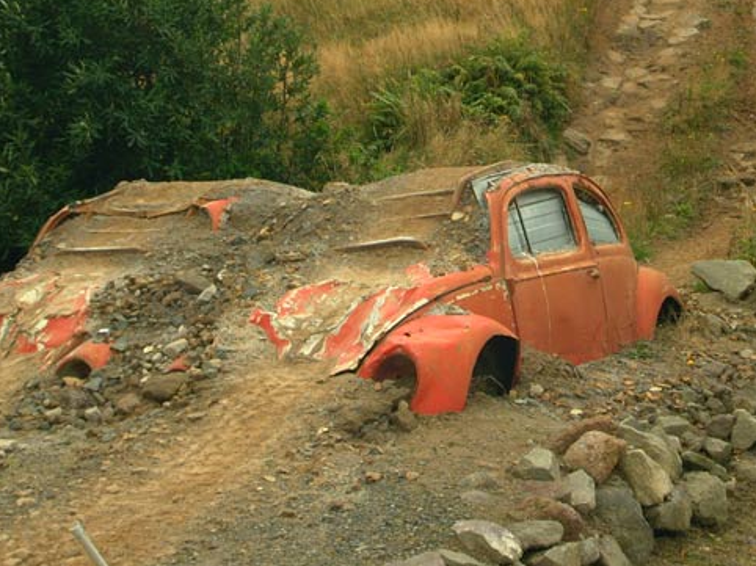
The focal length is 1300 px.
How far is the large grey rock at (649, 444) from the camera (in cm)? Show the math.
Opposite edges: (618, 425), (681, 474)
True span ≈ 38.4 cm
Span in the image = √((681 − 618)² + (474 − 425)²) = 80 px
Depth = focal length × true span ÷ span in the image = 1300 × 38.4 ÷ 80 = 624.0 cm
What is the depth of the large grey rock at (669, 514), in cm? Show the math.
Opposite edges: (645, 512), (693, 512)
True span ≈ 22.1 cm
Span in the image = 693 − 645 = 48 px
Depth = focal length × true span ÷ span in the image = 1300 × 22.1 ÷ 48 = 598.5 cm
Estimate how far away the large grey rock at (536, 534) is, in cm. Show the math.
Opposite edges: (515, 538), (564, 528)
True span ≈ 19.3 cm
Span in the image = √((564 − 515)² + (538 − 528)²) = 50 px
Depth = focal length × true span ÷ span in the image = 1300 × 19.3 ÷ 50 = 501.8 cm
